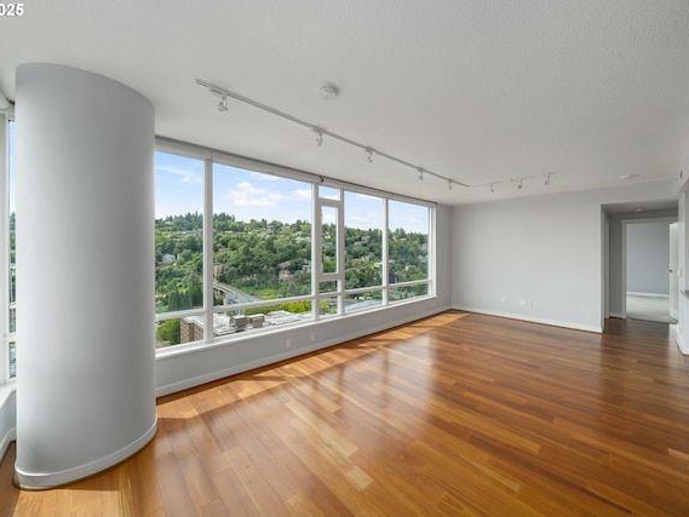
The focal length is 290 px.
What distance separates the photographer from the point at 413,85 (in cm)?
197

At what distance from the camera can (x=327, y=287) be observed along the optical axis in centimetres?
461

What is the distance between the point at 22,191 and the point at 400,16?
2443mm

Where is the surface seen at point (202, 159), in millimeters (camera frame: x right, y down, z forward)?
(-1605, -1135, 3351)

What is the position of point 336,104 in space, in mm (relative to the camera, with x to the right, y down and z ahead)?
(-60, -1212, 2266)

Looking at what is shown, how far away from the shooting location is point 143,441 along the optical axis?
2196mm

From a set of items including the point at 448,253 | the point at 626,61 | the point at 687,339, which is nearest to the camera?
the point at 626,61

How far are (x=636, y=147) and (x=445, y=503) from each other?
3.90 m

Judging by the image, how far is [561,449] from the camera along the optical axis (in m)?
2.03

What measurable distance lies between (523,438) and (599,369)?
2137mm

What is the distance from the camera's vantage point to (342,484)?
1.79 meters

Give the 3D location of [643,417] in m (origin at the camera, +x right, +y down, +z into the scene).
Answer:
(2.61, 1.38, 2.39)

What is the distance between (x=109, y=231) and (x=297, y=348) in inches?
107

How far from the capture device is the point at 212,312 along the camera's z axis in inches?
134

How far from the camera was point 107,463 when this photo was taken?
2.00m

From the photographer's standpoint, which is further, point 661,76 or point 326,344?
point 326,344

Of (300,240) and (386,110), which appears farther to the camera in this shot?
(300,240)

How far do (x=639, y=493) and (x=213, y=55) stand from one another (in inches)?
143

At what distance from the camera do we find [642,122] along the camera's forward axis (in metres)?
2.40

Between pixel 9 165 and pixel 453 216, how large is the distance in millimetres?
7205

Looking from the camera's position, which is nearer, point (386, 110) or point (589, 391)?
point (386, 110)

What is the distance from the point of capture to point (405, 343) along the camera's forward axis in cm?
458

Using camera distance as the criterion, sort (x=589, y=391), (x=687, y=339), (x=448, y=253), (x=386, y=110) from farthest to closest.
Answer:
(x=448, y=253) > (x=687, y=339) > (x=589, y=391) > (x=386, y=110)
